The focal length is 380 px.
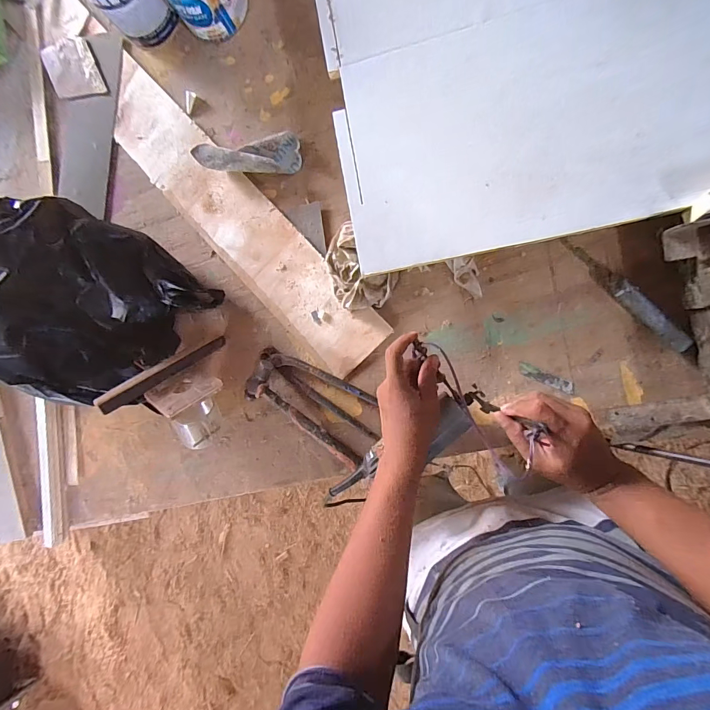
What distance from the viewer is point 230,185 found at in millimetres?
628

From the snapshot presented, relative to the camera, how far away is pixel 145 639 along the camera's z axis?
1565 millimetres

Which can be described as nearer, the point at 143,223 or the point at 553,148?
the point at 553,148

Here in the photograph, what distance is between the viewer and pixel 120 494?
69.8cm

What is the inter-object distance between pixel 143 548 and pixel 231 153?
5.221 ft

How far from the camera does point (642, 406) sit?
21.11 inches

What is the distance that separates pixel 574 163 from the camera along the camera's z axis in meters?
0.477

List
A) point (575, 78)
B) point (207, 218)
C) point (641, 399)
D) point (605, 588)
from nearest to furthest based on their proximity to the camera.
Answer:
point (605, 588) < point (575, 78) < point (641, 399) < point (207, 218)

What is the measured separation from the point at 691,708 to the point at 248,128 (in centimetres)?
77.1

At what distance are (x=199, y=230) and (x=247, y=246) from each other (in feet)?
0.312

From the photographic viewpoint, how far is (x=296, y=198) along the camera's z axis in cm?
61.4

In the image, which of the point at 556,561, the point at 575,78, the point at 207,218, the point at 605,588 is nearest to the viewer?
the point at 605,588

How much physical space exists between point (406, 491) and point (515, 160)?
0.435 meters

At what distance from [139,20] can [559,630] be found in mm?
907

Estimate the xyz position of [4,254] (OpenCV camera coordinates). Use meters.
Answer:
(-0.477, -0.137, 0.523)

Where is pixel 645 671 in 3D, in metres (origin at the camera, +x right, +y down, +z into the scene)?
(0.171, 0.187, 0.226)

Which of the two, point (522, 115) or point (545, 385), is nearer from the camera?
point (522, 115)

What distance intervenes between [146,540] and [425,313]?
1.570 meters

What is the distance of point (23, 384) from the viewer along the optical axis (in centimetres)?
59.7

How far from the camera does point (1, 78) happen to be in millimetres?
675

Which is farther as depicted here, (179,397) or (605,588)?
(179,397)

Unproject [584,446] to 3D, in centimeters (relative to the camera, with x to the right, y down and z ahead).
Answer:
(24.7, 9.9, 41.3)

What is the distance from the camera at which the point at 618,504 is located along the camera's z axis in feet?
1.336
